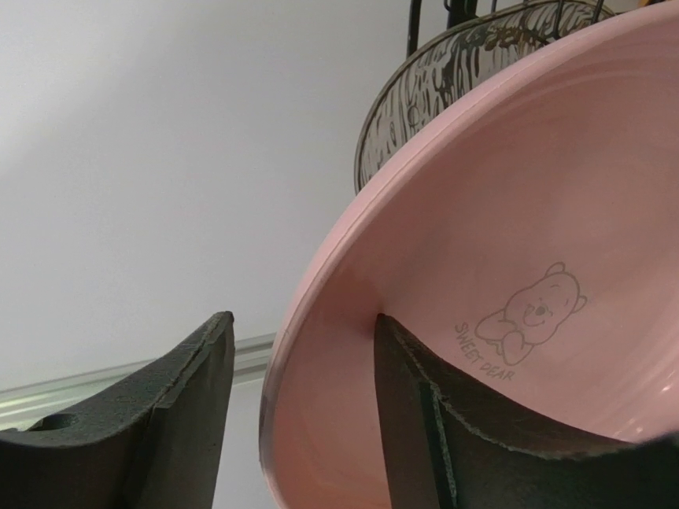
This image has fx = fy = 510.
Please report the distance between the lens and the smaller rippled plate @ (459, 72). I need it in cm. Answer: Around 21.7 centimeters.
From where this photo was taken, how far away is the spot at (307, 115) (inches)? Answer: Around 15.9 inches.
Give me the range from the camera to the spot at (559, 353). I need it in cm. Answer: Around 19.6 centimeters.
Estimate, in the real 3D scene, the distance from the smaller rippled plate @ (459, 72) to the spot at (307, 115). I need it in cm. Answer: Around 20.6 centimeters.
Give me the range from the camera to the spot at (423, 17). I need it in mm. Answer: Around 313 millimeters.
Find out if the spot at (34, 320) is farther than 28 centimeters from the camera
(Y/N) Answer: Y.
